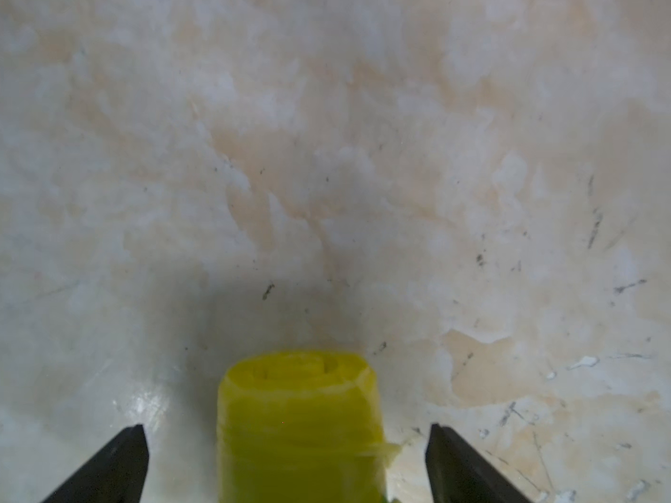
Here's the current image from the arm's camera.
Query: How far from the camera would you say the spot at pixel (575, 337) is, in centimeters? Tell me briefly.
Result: Along the camera's viewing axis, the spot at pixel (575, 337) is 15.0 cm out.
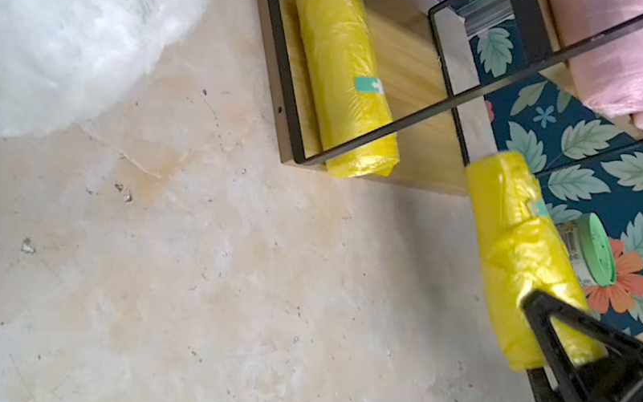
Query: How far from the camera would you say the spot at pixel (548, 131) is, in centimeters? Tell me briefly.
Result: Along the camera's viewing axis, the spot at pixel (548, 131) is 76.3 cm out.
